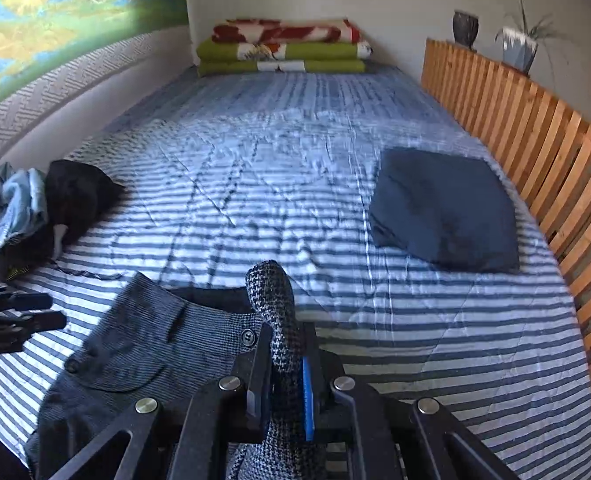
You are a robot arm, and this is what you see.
Comparing how far the surface at column 395, row 424 and the surface at column 164, row 95 are from the camera, the nearer is the surface at column 395, row 424.
The segment joining the surface at column 286, row 52 and the surface at column 164, row 95 has a length of 63.8 centimeters.
The depth of the surface at column 286, row 52 is 111.5 centimeters.
